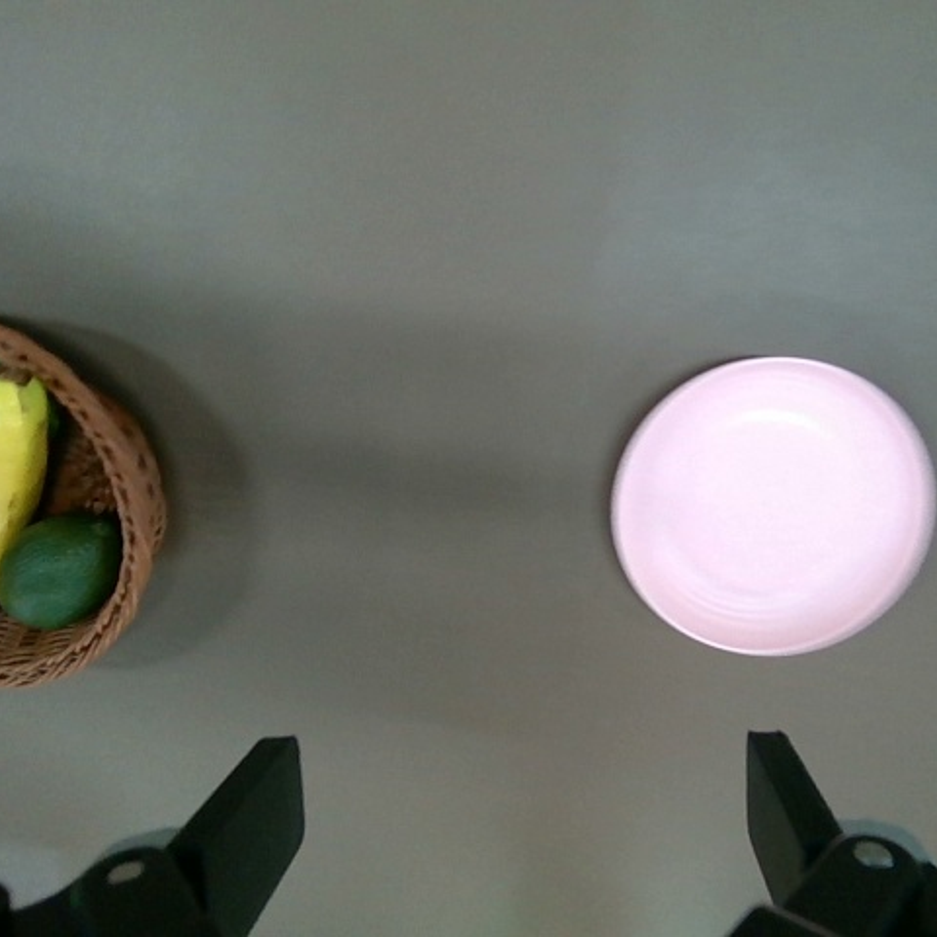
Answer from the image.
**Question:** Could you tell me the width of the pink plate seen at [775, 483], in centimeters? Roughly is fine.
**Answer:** About 20 centimeters across.

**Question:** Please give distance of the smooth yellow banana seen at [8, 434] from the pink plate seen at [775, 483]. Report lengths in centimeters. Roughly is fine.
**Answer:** Just about 46 centimeters.

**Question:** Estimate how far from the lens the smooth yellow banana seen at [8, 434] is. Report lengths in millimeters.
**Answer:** Approximately 433 millimeters.

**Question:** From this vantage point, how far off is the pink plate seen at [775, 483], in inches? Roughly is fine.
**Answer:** Its depth is about 19 inches.

